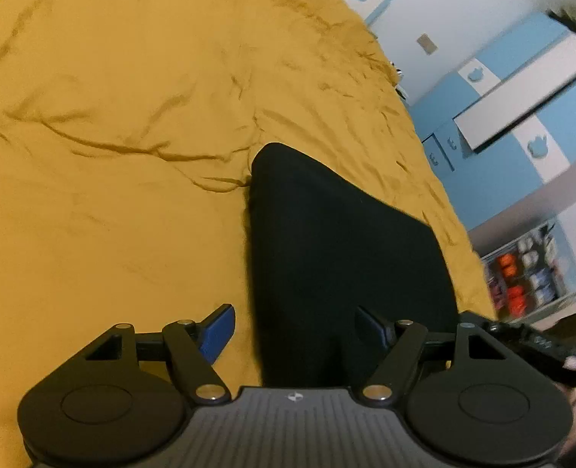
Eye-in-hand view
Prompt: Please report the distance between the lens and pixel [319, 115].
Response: 44.2 cm

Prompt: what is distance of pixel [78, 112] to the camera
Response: 17.6 cm

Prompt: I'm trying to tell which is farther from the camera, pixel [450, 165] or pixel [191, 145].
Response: pixel [450, 165]

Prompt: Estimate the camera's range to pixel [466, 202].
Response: 145.8 cm

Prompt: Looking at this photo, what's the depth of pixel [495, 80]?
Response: 135.9 cm

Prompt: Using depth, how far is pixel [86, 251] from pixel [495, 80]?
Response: 223.9 cm

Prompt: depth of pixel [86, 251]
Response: 14.1 cm

